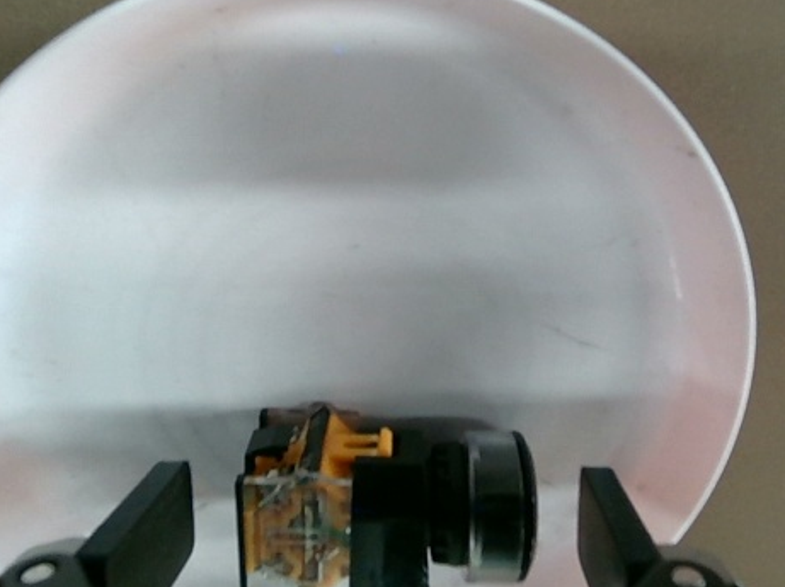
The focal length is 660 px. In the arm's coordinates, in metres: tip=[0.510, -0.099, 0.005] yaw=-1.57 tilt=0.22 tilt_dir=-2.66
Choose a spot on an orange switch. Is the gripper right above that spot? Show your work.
Orange switch: at (378, 523)
Spot straight below the gripper: (391, 482)
Offset right in the picture ~ -0.003 m
Offset up in the picture ~ 0.004 m
Picture right, in the arm's axes = (cos(yaw), sin(yaw)) = (cos(-1.57), sin(-1.57)) = (0.001, -1.000)
Picture up, in the arm's axes = (-sin(yaw), cos(yaw)) = (1.000, 0.001)
Move = offset right * picture right + offset up * picture up = -0.003 * (0.001, -1.000) + 0.004 * (1.000, 0.001) = (0.004, 0.003) m
New position = tip + move = (0.510, -0.099) + (0.004, 0.003) = (0.514, -0.096) m
Distance to move = sqrt(0.004**2 + 0.003**2) = 0.005 m
Lined up (within 0.02 m)? 0.005 < 0.02, so yes
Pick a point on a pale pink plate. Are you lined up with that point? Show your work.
Pale pink plate: at (331, 172)
Spot straight below the gripper: (391, 482)
Offset right in the picture ~ -0.011 m
Offset up in the picture ~ 0.077 m
Picture right, in the arm's axes = (cos(yaw), sin(yaw)) = (cos(-1.57), sin(-1.57)) = (0.001, -1.000)
Picture up, in the arm's axes = (-sin(yaw), cos(yaw)) = (1.000, 0.001)
Move = offset right * picture right + offset up * picture up = -0.011 * (0.001, -1.000) + 0.077 * (1.000, 0.001) = (0.077, 0.011) m
New position = tip + move = (0.510, -0.099) + (0.077, 0.011) = (0.587, -0.088) m
Distance to move = sqrt(0.077**2 + 0.011**2) = 0.078 m
Lined up (within 0.02 m)? 0.078 >= 0.02, so no
